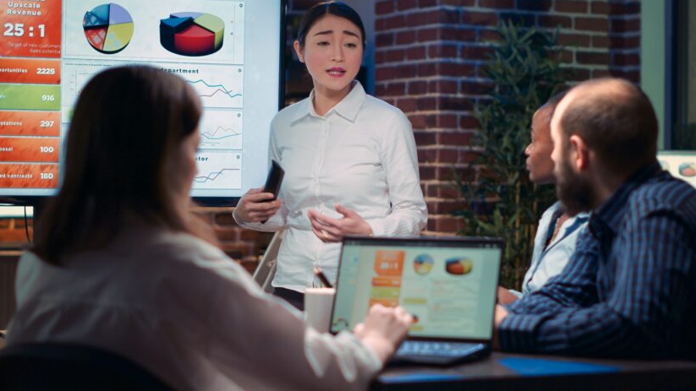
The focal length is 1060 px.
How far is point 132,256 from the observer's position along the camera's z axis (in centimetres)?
139

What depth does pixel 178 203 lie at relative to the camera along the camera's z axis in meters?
1.45

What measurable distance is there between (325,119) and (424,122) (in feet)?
6.90

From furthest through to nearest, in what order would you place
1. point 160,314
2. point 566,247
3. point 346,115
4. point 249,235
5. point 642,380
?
1. point 249,235
2. point 346,115
3. point 566,247
4. point 642,380
5. point 160,314

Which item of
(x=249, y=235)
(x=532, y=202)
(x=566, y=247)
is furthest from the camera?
(x=249, y=235)

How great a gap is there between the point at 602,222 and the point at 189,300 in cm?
88

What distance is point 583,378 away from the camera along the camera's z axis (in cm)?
160

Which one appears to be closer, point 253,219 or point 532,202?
point 253,219

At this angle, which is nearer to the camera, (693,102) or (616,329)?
(616,329)

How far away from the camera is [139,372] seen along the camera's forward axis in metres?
1.29

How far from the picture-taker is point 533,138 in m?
2.69

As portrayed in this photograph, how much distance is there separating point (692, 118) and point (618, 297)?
12.7 feet

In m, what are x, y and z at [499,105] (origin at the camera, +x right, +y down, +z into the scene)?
(0.69, -0.41, 4.79)

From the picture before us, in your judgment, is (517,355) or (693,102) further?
(693,102)

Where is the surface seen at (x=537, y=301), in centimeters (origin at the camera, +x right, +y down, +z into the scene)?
(37, 21, 208)

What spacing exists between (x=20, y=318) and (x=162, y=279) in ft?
0.73

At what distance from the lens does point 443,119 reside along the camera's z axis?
5001 mm

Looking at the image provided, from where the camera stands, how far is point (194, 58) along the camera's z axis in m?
3.10

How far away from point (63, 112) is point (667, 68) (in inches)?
136

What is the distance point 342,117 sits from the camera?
2995 mm

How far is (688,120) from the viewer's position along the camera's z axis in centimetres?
536

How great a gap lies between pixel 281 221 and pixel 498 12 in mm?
2459

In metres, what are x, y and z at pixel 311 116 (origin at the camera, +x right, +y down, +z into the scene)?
(-0.10, -0.23, 3.04)
